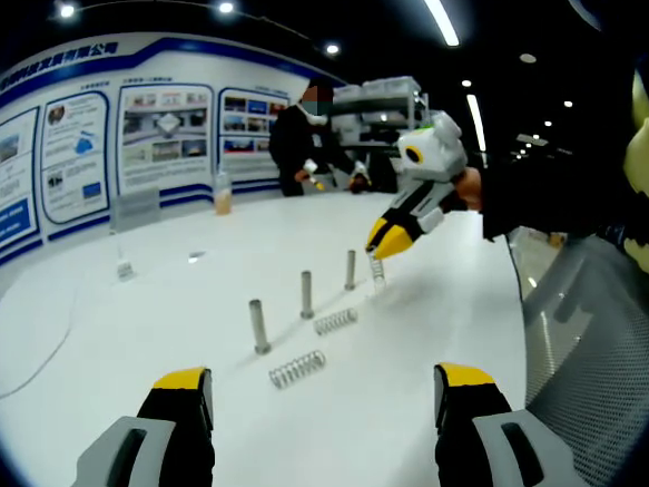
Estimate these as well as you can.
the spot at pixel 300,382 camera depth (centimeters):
18.0
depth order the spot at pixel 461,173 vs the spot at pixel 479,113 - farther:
spot at pixel 479,113
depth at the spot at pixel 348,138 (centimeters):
265.3
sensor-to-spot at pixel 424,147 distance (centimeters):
24.6
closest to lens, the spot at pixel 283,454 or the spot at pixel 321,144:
spot at pixel 283,454
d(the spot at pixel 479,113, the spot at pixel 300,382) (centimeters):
465.1
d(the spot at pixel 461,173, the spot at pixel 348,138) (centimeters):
267.3
